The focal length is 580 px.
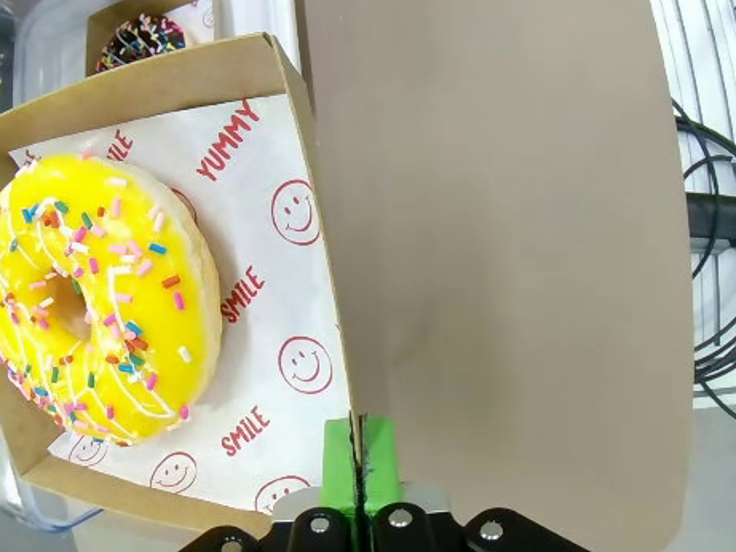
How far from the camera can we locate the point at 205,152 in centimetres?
17.3

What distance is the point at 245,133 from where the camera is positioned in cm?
16.8

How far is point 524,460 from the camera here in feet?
1.27

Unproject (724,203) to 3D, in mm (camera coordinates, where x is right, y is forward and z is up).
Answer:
(310, 434, 63)

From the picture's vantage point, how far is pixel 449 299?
39.5 centimetres

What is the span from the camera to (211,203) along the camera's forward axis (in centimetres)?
17.6

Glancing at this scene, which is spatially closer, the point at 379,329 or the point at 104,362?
the point at 104,362

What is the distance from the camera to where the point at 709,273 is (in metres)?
0.45

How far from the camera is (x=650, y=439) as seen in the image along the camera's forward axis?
1.185ft

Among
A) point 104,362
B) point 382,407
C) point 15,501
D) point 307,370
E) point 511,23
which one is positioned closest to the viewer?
point 104,362

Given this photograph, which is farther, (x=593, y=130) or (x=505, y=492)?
(x=505, y=492)

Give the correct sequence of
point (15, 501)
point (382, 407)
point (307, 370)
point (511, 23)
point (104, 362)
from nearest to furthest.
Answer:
point (104, 362), point (307, 370), point (15, 501), point (511, 23), point (382, 407)

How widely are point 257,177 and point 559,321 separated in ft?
0.88

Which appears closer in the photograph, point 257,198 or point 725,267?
point 257,198

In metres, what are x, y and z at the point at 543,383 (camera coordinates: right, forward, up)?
(0.121, 0.381, -0.074)

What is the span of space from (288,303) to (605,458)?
301mm

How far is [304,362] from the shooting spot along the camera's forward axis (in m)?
0.17

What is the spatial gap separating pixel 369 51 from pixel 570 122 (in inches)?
5.92

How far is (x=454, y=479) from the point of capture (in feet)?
1.32

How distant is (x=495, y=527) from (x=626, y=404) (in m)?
0.31

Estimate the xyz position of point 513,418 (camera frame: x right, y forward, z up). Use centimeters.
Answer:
(10.2, 38.8, -9.9)

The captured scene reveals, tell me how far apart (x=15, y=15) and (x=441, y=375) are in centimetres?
39.8

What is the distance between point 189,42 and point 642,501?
492 millimetres
